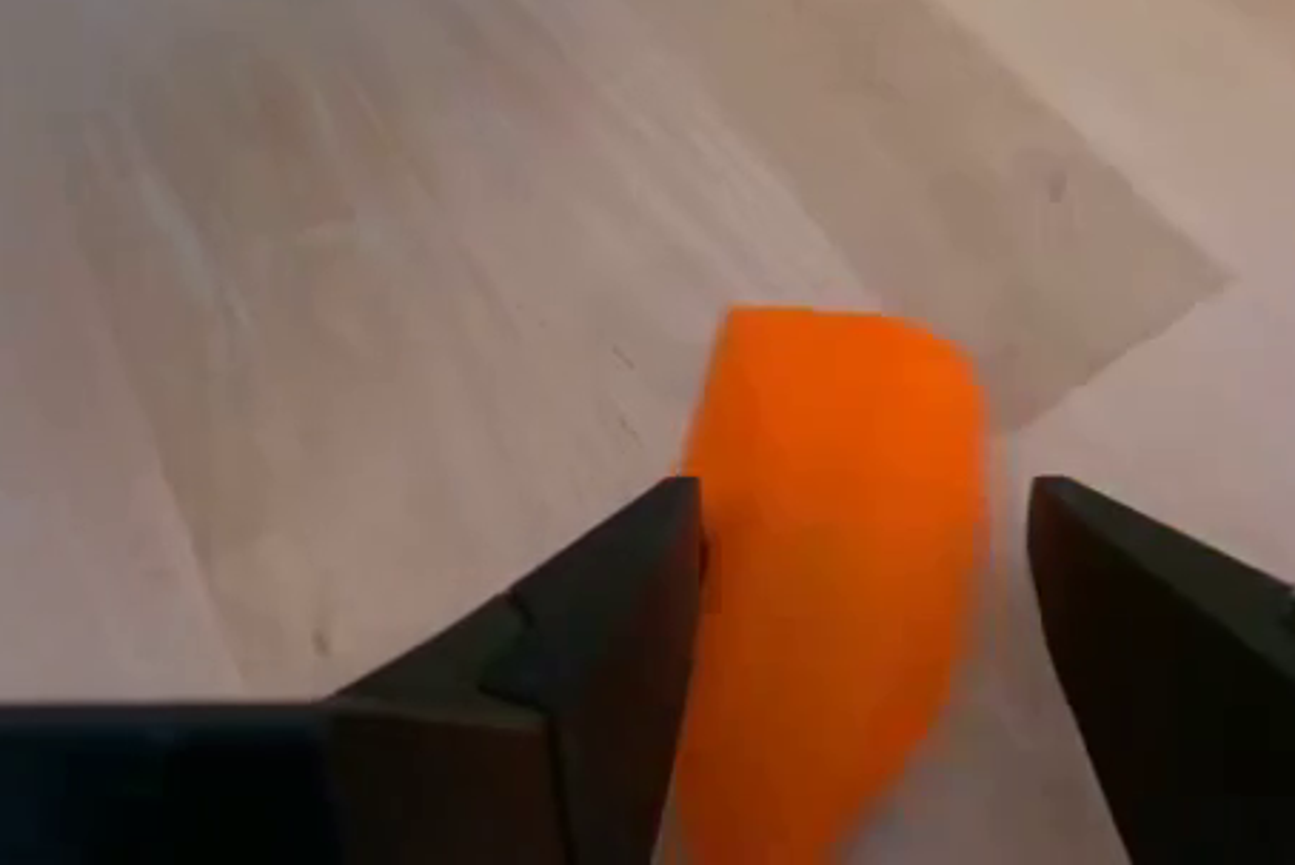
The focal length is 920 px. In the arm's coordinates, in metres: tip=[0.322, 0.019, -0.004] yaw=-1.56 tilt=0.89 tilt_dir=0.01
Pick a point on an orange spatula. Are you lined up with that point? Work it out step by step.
Orange spatula: pixel (840, 523)
Spot straight below the gripper: (858, 524)
Error right in the image ≈ -0.002 m
Error up in the image ≈ 0.000 m
Image right, in the arm's axes = (cos(yaw), sin(yaw)) = (cos(-1.56), sin(-1.56)) = (0.011, -1.000)
Image up, in the arm's axes = (-sin(yaw), cos(yaw)) = (1.000, 0.011)
Move = error right × image right + error up × image up = -0.002 × (0.011, -1.000) + 0.000 × (1.000, 0.011) = (0.000, 0.002) m
Target = tip + move = (0.322, 0.019) + (0.000, 0.002) = (0.322, 0.021) m
Distance to move = √(0.000² + 0.002²) = 0.002 m
Lined up (within 0.02 m)? 0.002 < 0.02, so yes
